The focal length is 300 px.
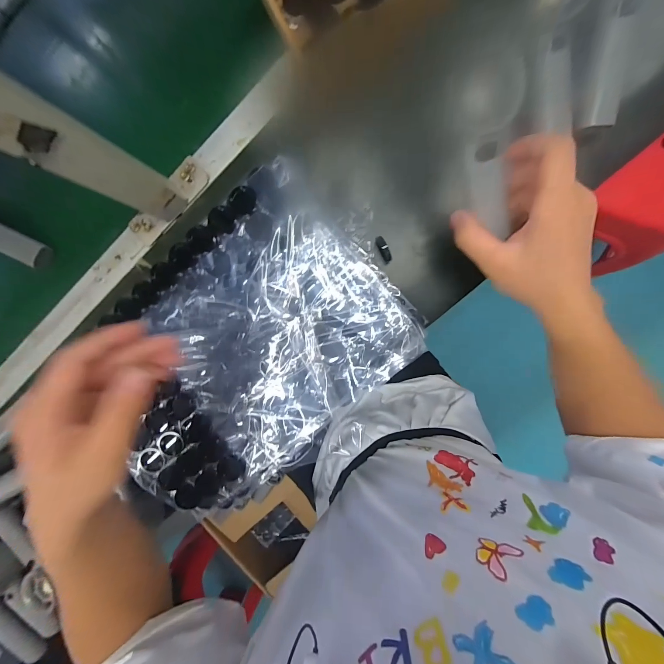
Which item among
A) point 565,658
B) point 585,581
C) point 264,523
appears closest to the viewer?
point 565,658

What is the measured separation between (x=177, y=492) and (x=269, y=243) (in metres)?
0.318

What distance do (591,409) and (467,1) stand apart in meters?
0.504

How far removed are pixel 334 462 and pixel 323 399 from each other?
185mm

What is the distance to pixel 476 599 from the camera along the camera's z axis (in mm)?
183

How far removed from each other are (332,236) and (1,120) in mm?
262

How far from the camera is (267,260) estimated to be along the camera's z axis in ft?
1.057

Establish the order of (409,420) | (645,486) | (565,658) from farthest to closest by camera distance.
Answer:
(409,420)
(645,486)
(565,658)

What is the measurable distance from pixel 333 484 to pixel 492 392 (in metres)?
0.339

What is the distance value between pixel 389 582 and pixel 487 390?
0.433 metres

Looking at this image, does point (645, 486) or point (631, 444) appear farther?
point (631, 444)

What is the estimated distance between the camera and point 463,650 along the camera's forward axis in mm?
164

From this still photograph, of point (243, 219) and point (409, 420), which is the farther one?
point (409, 420)

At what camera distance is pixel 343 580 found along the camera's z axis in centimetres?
25.2

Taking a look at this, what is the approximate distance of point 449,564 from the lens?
0.688 ft

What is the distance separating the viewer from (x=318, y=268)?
33.0 cm

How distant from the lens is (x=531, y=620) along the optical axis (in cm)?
16.3

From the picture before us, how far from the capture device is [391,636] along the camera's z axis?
0.186 meters

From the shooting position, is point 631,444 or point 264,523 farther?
point 264,523

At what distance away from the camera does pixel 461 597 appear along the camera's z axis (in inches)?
7.41

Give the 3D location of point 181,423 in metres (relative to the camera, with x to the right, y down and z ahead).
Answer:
(-0.179, 0.108, 0.352)

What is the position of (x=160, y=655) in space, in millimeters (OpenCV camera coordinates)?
(-152, 286, 262)

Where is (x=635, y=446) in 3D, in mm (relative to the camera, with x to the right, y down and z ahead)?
(250, 94, 244)
